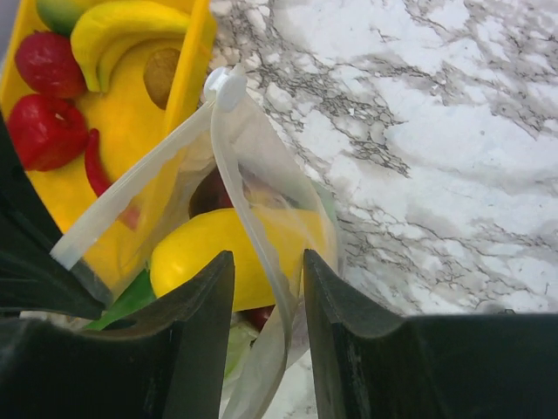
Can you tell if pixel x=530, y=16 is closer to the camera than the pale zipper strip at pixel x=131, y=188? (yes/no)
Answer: No.
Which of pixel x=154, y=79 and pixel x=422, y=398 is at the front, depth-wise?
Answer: Pixel x=422, y=398.
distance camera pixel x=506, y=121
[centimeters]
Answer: ~33 cm.
